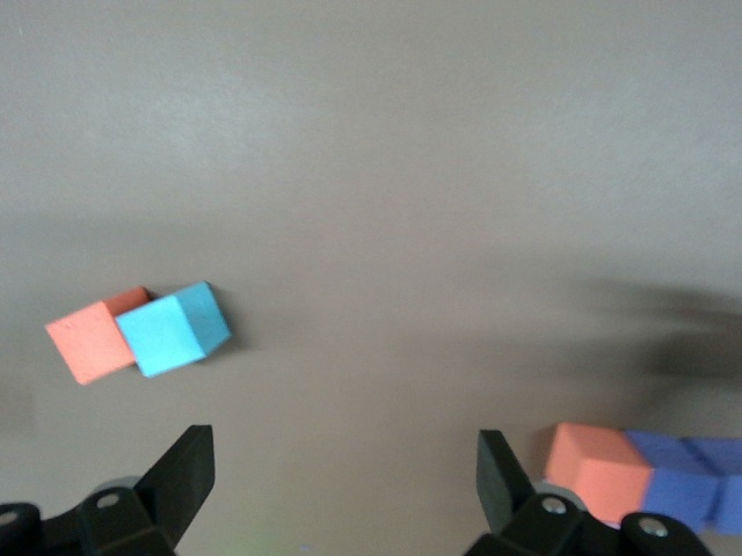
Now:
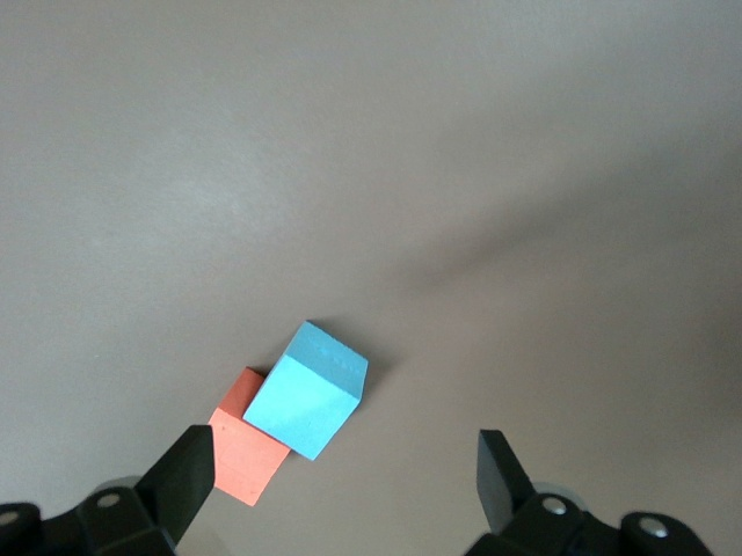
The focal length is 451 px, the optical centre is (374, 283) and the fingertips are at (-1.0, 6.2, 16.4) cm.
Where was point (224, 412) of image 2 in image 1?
[104, 307]
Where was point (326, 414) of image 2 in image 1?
[176, 351]
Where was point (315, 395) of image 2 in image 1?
[176, 334]
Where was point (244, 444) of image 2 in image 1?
[103, 335]
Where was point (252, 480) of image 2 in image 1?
[91, 364]
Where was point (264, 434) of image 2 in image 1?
[122, 339]
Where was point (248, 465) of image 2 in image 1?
[96, 352]
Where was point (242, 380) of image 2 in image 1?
[132, 293]
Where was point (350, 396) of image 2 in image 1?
[200, 350]
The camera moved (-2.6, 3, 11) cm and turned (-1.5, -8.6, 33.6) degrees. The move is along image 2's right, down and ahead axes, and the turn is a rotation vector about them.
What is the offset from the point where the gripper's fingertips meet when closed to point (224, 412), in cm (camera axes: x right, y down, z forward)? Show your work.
In image 1: (104, 307)
Lens distortion: small, but there's too little parallax to triangulate reliably
Depth by eye ≈ 31.0 cm
Right of the camera ≈ -10.4 cm
Down from the camera ≈ 9.0 cm
From the fingertips = (right, down, depth) - fingertips = (-10.4, 9.0, 31.0) - (-1.0, 6.2, 16.4) = (-9.4, 2.8, 14.6) cm
Would closing now pinch that exact spot? no
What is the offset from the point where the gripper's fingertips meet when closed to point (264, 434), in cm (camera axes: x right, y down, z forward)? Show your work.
In image 1: (122, 339)
Lens distortion: small
Corrected for the turn = (122, 339) rotated by (1.5, 8.6, -33.6) degrees = (266, 428)
Shift in y = 428 - 434 = -6 px, too small to triangulate
Depth by eye ≈ 31.3 cm
Right of the camera = (x - centre x) * depth / focal length = (264 - 374) * 31.3 / 451 = -7.6 cm
Down from the camera = (y - centre y) * depth / focal length = (434 - 283) * 31.3 / 451 = 10.5 cm
From the fingertips = (right, down, depth) - fingertips = (-7.6, 10.5, 31.3) - (-1.0, 6.2, 16.4) = (-6.6, 4.3, 14.9) cm
Would closing now pinch that exact spot? no
